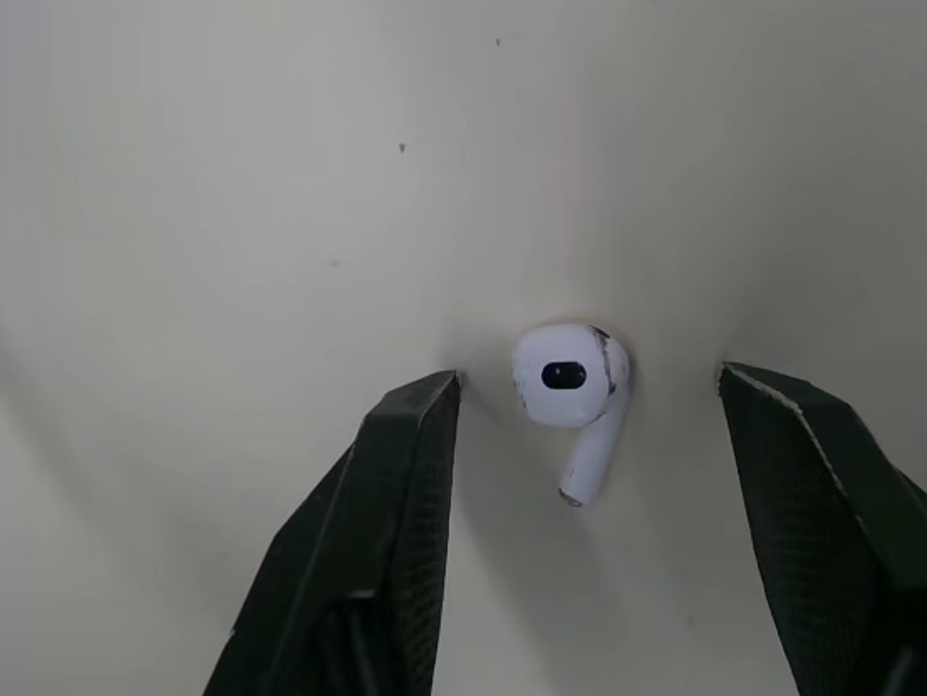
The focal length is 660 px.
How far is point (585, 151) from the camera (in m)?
0.088
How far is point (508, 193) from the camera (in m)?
0.091
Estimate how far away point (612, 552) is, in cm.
10.8
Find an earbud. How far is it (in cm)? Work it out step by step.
Pixel: (572, 369)
Edges: (528, 415), (626, 415)
Size in the image = 626 - 528 = 98 px
Real size ≈ 1.5 cm
Distance = focal length × real size / size in the image = 660 × 1.5 / 98 = 10.1 cm
